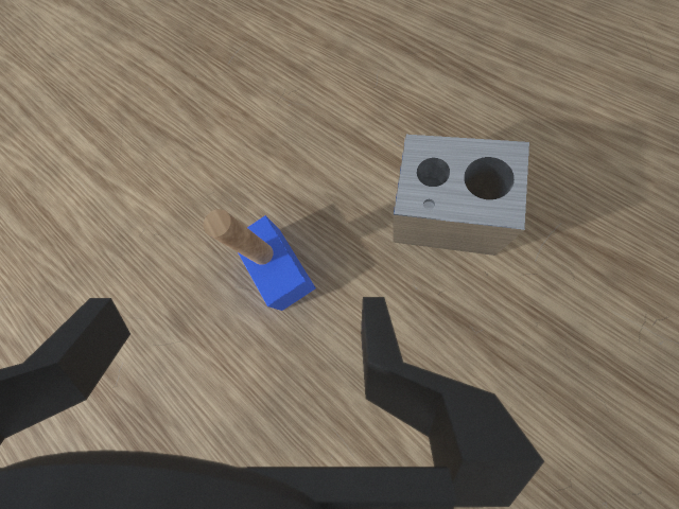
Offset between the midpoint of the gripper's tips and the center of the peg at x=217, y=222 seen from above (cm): 7.2cm
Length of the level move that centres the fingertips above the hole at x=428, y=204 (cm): 10.3cm
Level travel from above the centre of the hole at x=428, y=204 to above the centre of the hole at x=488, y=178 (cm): 4.0cm
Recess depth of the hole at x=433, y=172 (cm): 2.6cm
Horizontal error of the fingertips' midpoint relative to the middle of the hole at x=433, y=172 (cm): 12.3cm
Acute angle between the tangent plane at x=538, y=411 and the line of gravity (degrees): 90°
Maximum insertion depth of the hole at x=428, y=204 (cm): 0.3cm
